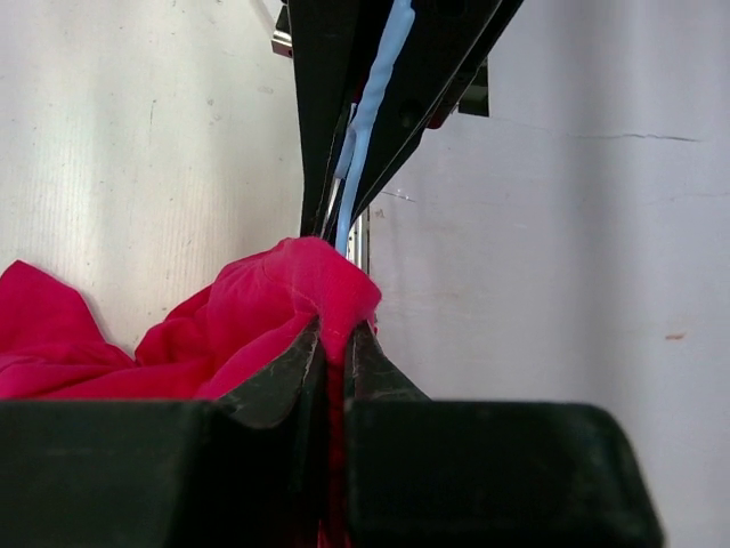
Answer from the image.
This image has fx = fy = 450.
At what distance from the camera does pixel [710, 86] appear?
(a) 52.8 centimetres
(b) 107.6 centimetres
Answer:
a
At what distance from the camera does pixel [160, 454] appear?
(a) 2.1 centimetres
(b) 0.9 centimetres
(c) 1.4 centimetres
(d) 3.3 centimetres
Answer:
d
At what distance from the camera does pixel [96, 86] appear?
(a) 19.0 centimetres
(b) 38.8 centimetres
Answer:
b
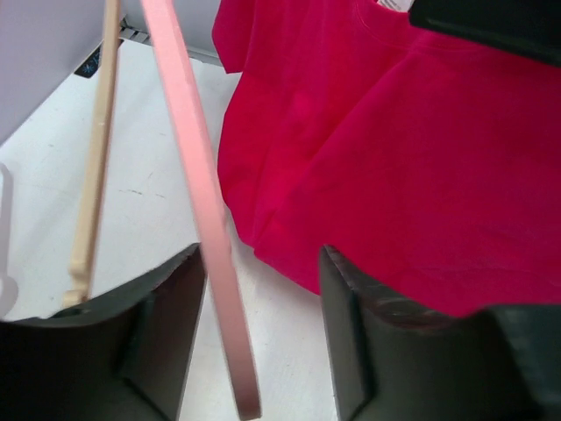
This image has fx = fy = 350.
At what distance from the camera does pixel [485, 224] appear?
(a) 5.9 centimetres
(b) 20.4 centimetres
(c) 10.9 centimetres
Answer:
b
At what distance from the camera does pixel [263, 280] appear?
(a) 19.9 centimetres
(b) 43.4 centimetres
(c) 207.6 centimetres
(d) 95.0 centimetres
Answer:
b
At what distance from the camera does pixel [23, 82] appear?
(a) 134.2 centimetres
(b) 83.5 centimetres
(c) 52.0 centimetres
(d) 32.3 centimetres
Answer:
c
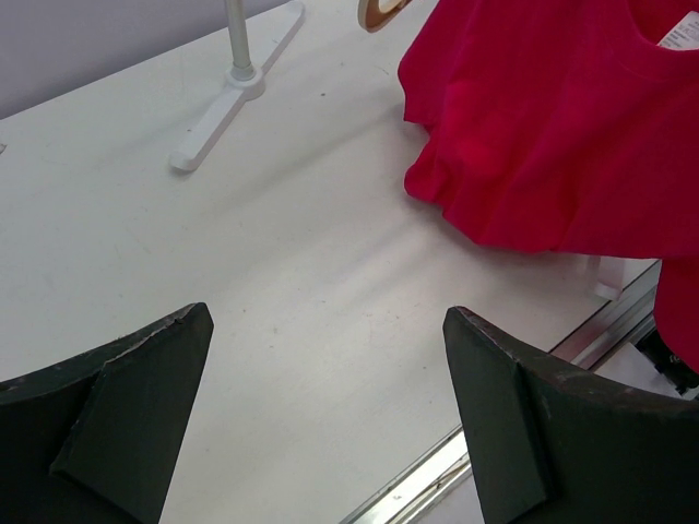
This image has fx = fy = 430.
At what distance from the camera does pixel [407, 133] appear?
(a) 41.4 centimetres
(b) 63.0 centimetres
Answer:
b
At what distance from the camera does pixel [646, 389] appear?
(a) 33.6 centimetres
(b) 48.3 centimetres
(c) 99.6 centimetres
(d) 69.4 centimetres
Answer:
b
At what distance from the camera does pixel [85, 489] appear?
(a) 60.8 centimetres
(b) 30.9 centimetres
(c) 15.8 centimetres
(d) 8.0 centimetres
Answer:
d
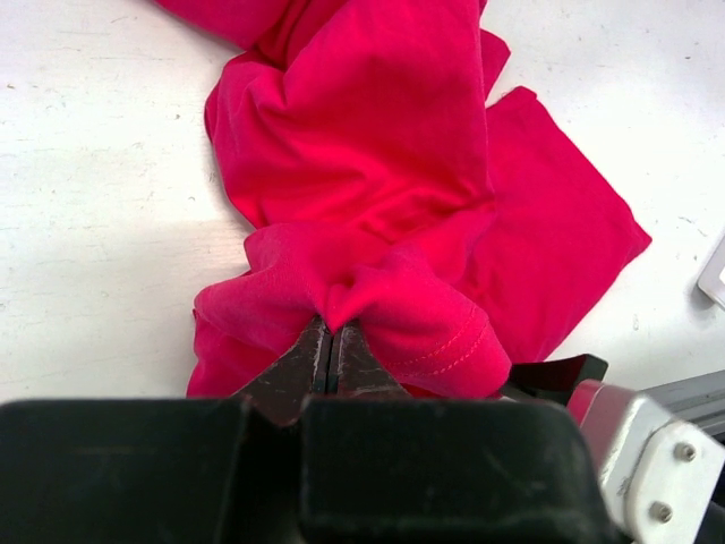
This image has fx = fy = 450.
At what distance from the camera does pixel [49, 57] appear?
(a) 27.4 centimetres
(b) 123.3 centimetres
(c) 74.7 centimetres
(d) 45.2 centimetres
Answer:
a
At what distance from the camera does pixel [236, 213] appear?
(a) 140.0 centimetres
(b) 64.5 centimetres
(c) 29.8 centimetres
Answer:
c
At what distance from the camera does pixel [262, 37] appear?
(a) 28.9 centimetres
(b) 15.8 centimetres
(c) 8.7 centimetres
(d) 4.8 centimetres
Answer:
a
